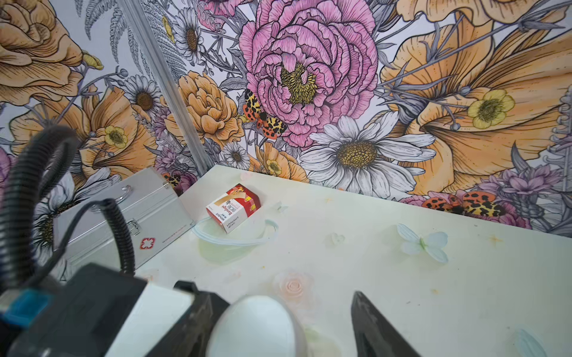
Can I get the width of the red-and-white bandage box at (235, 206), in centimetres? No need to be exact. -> Somewhere near 13cm.
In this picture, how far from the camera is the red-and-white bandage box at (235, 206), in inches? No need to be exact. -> The camera is 23in from the red-and-white bandage box at (235, 206).
